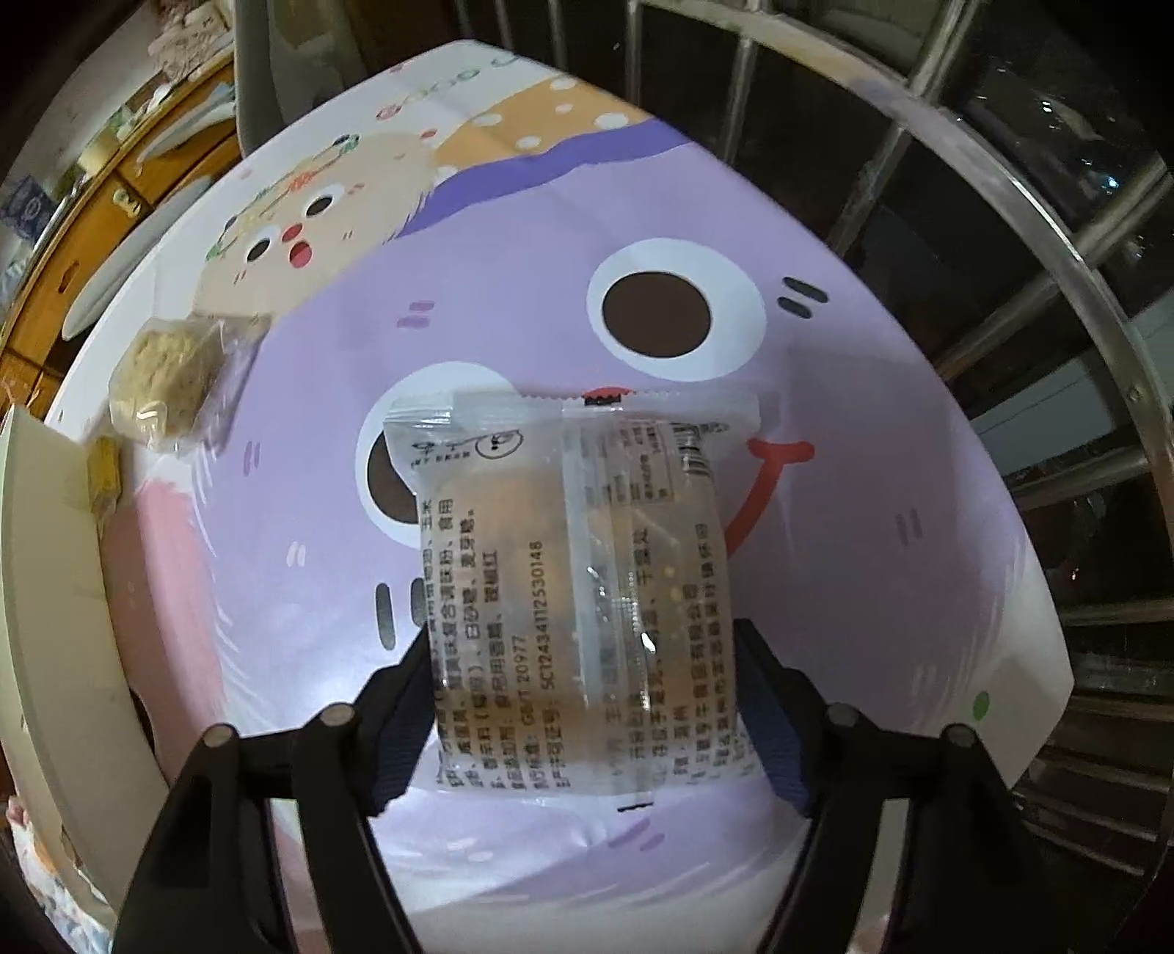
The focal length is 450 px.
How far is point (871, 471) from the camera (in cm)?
13.8
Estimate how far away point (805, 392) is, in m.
0.144
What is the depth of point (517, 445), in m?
0.100
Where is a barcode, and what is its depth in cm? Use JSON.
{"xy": [687, 435], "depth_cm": 10.2}
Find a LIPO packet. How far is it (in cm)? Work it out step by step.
Location: (572, 548)
Opposite edges: (425, 595), (728, 593)
Size in pixels = √((728 - 425)² + (595 - 593)²) = 303 px
Real size ≈ 6.6 cm
Distance from the camera = focal length · real size / size in pixels = 450 · 6.6 / 303 = 9.8 cm
